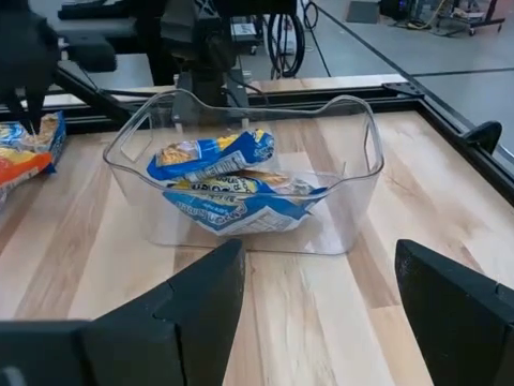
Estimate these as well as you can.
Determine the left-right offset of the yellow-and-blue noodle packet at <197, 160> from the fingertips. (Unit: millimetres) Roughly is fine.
104 mm to the left, roughly.
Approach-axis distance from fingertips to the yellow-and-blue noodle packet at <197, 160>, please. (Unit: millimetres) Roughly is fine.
242 mm ahead.
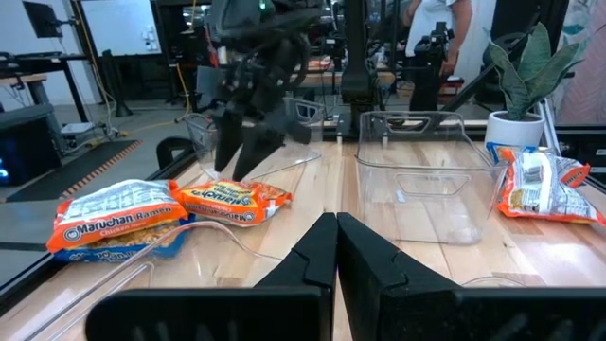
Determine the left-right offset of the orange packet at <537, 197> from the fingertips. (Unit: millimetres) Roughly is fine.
300 mm to the right, roughly.
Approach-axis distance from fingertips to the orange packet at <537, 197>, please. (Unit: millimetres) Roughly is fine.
277 mm ahead.
